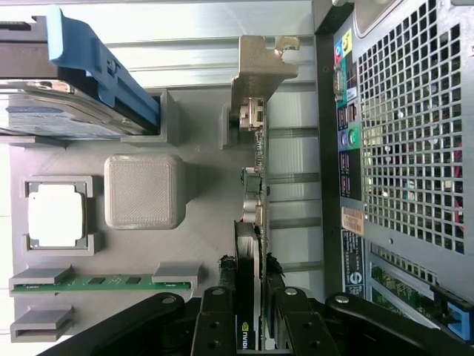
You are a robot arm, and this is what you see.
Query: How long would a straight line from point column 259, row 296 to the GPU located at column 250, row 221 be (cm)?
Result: 3.8 cm
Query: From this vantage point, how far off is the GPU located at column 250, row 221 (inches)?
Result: 6.2 in
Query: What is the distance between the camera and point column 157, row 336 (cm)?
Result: 9.2 cm
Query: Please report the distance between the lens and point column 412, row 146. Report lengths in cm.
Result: 15.0 cm
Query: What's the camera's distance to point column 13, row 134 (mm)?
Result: 202 mm
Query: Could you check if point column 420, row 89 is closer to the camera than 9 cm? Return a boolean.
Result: False
